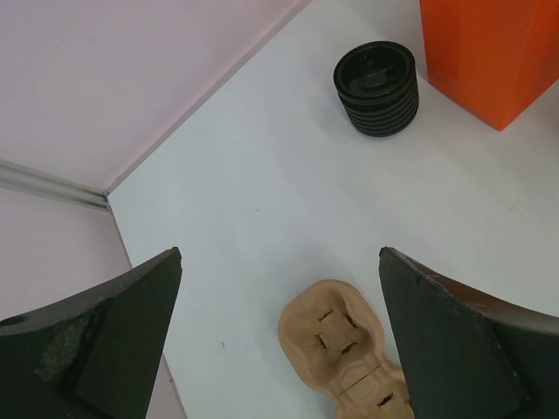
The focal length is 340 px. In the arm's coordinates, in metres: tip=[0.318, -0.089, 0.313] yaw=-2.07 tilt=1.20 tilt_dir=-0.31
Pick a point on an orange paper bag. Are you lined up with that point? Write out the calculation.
Orange paper bag: pixel (492, 50)
Spot straight below the gripper: (391, 287)
Gap right in the image ≈ 0.125 m
Gap up in the image ≈ 0.195 m
Image right, in the arm's axes = (cos(yaw), sin(yaw)) = (cos(-2.07), sin(-2.07)) = (-0.479, -0.878)
Image up, in the arm's axes = (-sin(yaw), cos(yaw)) = (0.878, -0.479)
Move = gap right · image right + gap up · image up = 0.125 · (-0.479, -0.878) + 0.195 · (0.878, -0.479) = (0.111, -0.203) m
Goal = tip + move = (0.318, -0.089) + (0.111, -0.203) = (0.429, -0.292) m
Distance to move = √(0.111² + (-0.203)²) = 0.231 m
Lined up (within 0.02 m)? 0.231 ≥ 0.02, so no
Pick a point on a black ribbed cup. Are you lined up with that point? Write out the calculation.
Black ribbed cup: pixel (376, 82)
Spot straight below the gripper: (391, 287)
Gap right in the image ≈ 0.015 m, after correcting for the viewing angle (in raw pixels, the point is left of the landing spot)
Gap up in the image ≈ 0.233 m
Image right, in the arm's axes = (cos(yaw), sin(yaw)) = (cos(-2.07), sin(-2.07)) = (-0.479, -0.878)
Image up, in the arm's axes = (-sin(yaw), cos(yaw)) = (0.878, -0.479)
Move = gap right · image right + gap up · image up = 0.015 · (-0.479, -0.878) + 0.233 · (0.878, -0.479) = (0.197, -0.125) m
Goal = tip + move = (0.318, -0.089) + (0.197, -0.125) = (0.515, -0.214) m
Distance to move = √(0.197² + (-0.125)²) = 0.233 m
Lined up (within 0.02 m)? 0.233 ≥ 0.02, so no
